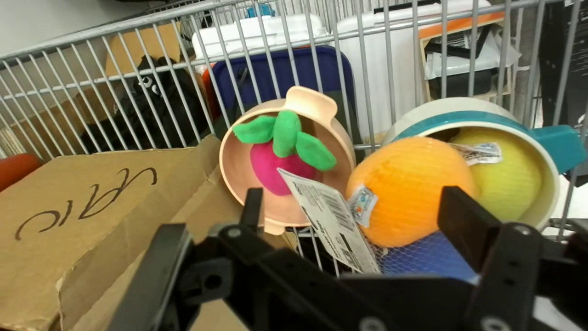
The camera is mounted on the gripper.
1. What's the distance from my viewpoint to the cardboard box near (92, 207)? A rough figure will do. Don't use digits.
twenty-nine centimetres
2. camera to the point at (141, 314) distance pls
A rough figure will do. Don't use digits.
eight centimetres
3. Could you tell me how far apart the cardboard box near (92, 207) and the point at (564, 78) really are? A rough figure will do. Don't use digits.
thirty-nine centimetres
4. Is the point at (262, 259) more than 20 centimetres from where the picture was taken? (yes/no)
no
